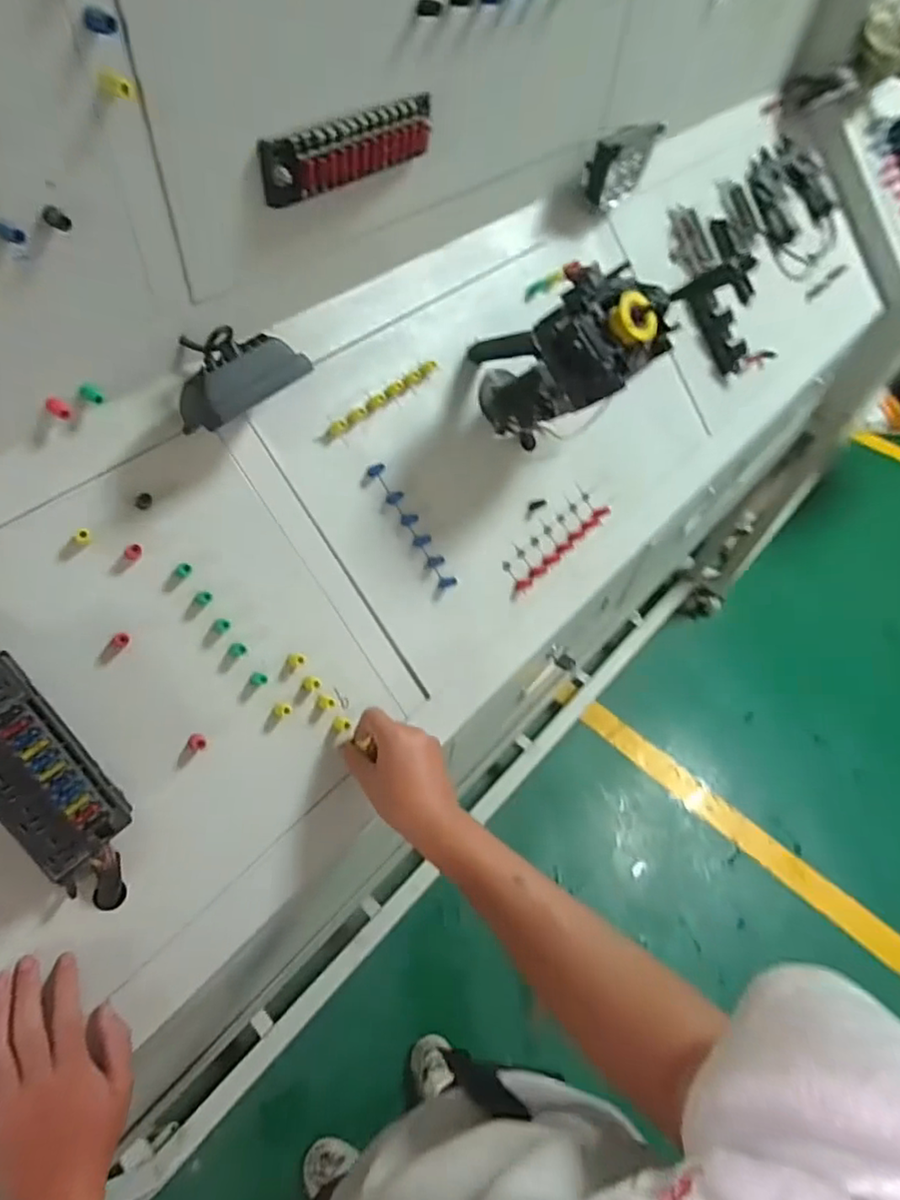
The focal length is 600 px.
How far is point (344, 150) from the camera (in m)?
0.519
